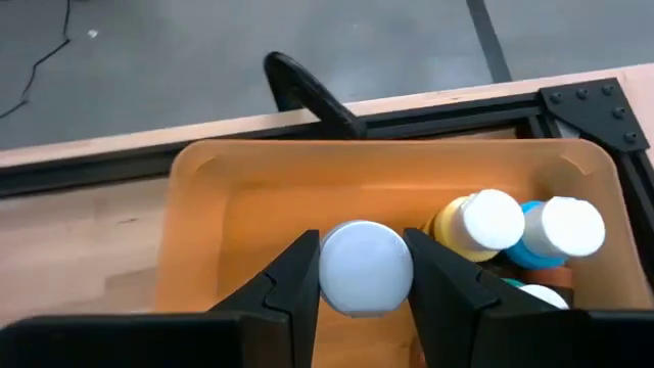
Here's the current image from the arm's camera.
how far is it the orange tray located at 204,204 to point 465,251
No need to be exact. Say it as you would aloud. Seventeen centimetres
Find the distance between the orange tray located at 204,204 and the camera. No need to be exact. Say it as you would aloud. Twenty-three centimetres
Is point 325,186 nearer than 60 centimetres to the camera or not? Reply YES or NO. YES
